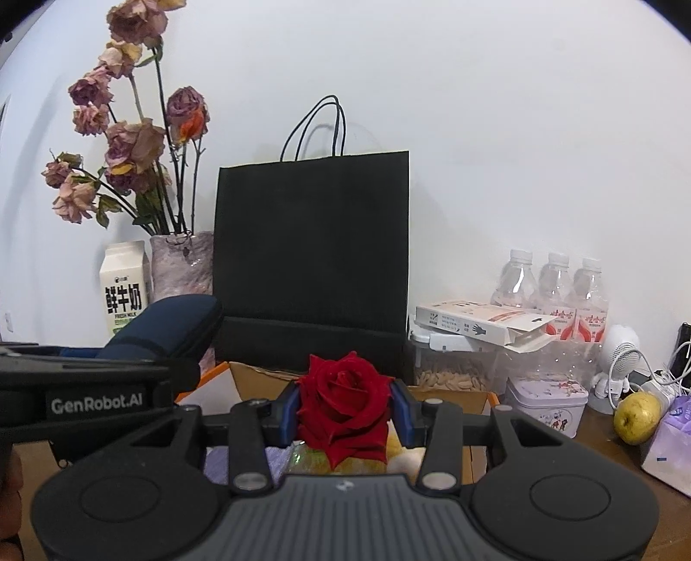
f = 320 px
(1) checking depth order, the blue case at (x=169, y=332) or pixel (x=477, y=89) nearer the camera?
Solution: The nearer one is the blue case at (x=169, y=332).
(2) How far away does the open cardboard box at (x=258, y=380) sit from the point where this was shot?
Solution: 0.387 metres or so.
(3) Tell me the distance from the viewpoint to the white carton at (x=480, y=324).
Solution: Somewhere near 0.318 metres.
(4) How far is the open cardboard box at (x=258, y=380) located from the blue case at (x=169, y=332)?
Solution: Best guess: 0.237 metres.
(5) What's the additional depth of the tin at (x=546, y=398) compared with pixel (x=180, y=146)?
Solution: About 0.059 metres.
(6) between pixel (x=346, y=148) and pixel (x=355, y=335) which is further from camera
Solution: Pixel (x=346, y=148) is further away.
